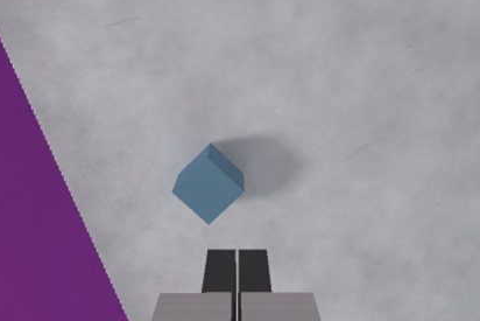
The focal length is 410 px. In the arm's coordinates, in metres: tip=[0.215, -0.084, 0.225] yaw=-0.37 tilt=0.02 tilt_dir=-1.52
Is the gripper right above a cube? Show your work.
Cube: pixel (209, 183)
Going straight down, the gripper lands at: (237, 106)
Offset right in the image ≈ -0.028 m
Offset up in the image ≈ -0.069 m
Image right, in the arm's axes = (cos(yaw), sin(yaw)) = (cos(-0.37), sin(-0.37)) = (0.932, -0.362)
Image up, in the arm's axes = (-sin(yaw), cos(yaw)) = (0.362, 0.932)
Move = offset right * image right + offset up * image up = -0.028 * (0.932, -0.362) + (-0.069) * (0.362, 0.932) = (-0.051, -0.054) m
New position = tip + move = (0.215, -0.084) + (-0.051, -0.054) = (0.164, -0.138) m
Distance to move = sqrt((-0.051)^2 + (-0.054)^2) = 0.074 m
Lined up (within 0.02 m)? 0.074 >= 0.02, so no
